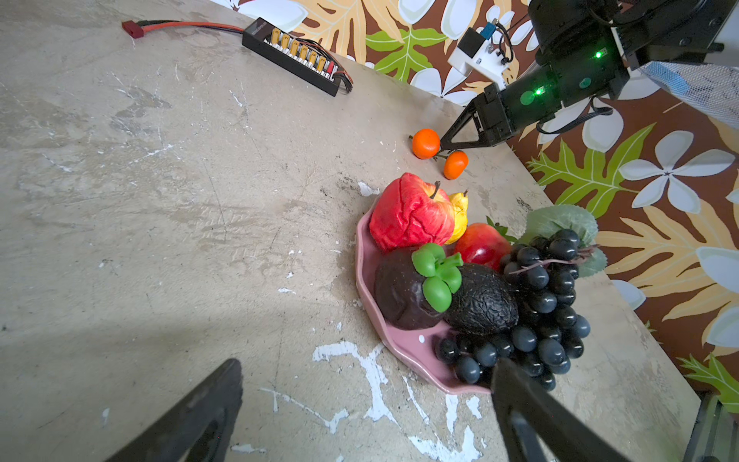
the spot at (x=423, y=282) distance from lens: 18.0 centimetres
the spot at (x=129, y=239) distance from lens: 16.7 centimetres
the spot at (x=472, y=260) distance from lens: 27.2 centimetres
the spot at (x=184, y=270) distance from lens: 17.3 centimetres
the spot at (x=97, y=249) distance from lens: 15.7 centimetres
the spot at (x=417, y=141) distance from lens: 40.4 centimetres
